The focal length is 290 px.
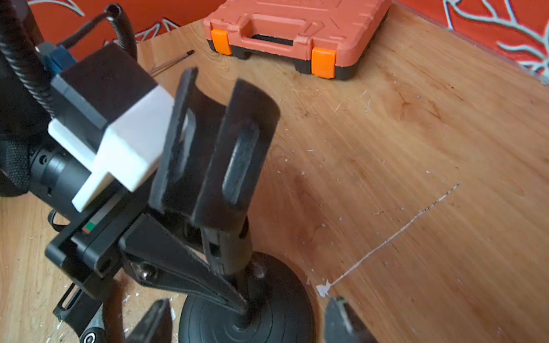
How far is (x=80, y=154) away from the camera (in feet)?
0.41

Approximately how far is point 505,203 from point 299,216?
19.6 centimetres

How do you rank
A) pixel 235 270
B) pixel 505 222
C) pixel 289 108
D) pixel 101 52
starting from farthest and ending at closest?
pixel 289 108, pixel 505 222, pixel 235 270, pixel 101 52

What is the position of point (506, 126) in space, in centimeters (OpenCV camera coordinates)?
(26.2, -4.9, 35.7)

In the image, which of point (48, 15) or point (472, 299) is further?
point (48, 15)

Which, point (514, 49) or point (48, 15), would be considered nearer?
point (514, 49)

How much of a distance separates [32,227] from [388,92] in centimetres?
48.8

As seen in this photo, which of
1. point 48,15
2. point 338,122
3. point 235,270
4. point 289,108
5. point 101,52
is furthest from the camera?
point 48,15

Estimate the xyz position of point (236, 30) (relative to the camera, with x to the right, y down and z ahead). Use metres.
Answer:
(-0.064, -0.214, 0.459)

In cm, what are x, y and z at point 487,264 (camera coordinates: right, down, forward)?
(18.1, 7.3, 27.6)

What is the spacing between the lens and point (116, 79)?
0.11 m

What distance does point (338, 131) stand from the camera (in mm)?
381

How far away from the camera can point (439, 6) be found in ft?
1.67

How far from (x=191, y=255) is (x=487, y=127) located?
1.176 feet

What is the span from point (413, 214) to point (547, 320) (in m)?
0.11

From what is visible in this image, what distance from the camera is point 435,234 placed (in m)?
0.29

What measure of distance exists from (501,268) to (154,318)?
296 mm

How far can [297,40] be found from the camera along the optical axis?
0.41 m

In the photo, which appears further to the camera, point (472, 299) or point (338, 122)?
point (338, 122)

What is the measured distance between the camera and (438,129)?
0.37 m

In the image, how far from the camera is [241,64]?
493 mm

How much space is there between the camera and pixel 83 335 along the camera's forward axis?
0.25 meters
